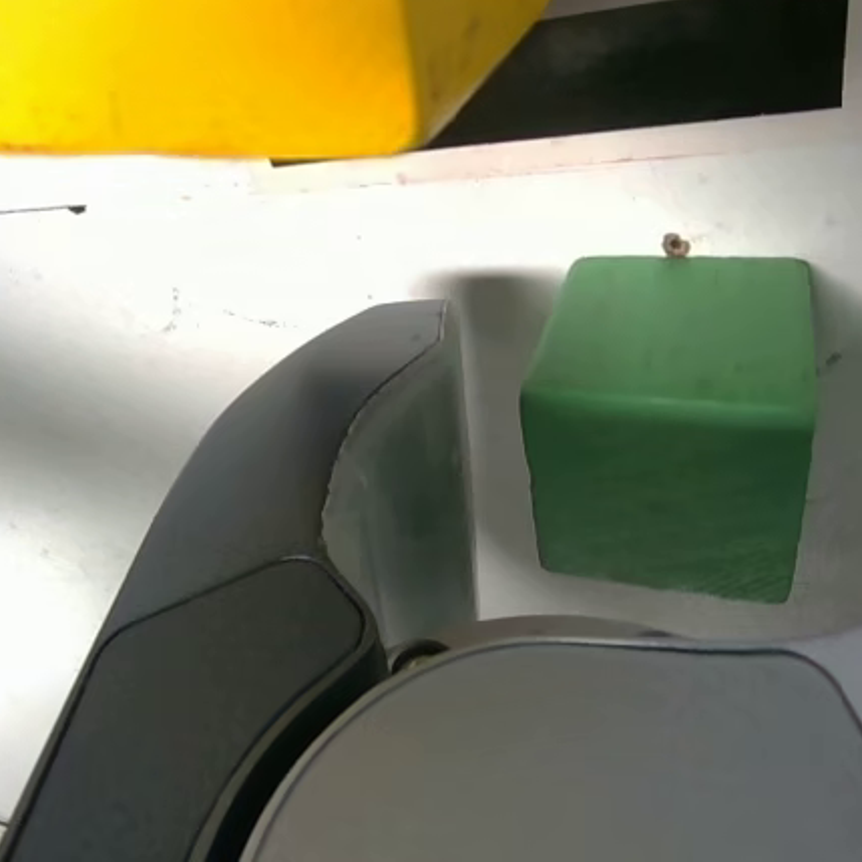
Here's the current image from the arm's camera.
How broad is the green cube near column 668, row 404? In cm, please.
That'd be about 3.9 cm.

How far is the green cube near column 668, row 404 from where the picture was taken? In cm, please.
Depth: 10.8 cm.

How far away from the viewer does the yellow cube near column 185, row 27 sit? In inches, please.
Somewhere near 1.9 in.

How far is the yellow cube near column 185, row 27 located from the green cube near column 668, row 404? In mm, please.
That's roughly 79 mm.

